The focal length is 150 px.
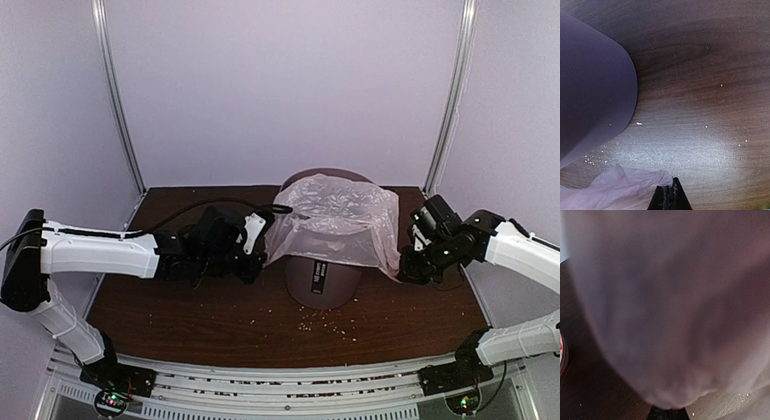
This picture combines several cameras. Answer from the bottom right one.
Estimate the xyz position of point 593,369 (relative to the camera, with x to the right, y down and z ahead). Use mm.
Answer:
(-130, 97, 230)

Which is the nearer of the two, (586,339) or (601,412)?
(601,412)

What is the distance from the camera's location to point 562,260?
38.7 centimetres

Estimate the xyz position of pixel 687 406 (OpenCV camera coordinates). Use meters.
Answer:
(0.035, 0.144, 0.200)

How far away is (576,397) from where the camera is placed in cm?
20.2

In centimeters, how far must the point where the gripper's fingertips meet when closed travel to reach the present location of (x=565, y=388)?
23.6

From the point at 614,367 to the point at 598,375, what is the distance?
35 mm

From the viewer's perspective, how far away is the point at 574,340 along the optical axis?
25.8 centimetres

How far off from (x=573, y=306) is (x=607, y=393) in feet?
0.692

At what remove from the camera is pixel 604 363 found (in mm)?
236

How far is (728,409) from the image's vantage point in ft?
0.634

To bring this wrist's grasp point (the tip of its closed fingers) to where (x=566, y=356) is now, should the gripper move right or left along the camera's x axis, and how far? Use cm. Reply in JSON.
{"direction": "left", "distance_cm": 16.8}

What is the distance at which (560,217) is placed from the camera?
0.292m

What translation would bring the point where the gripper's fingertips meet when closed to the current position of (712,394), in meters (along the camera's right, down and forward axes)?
(0.075, 0.074, 0.116)

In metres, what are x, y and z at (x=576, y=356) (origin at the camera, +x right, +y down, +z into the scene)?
(-0.171, 0.078, 0.242)

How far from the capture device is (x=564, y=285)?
335mm

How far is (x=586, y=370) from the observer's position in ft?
0.751

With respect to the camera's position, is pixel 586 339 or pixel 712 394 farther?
pixel 586 339

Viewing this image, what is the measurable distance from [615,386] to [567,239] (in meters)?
0.448

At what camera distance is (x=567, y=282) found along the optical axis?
338 millimetres

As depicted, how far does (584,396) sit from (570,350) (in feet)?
0.316

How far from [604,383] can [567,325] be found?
0.153 meters

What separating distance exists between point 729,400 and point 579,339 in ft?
0.986
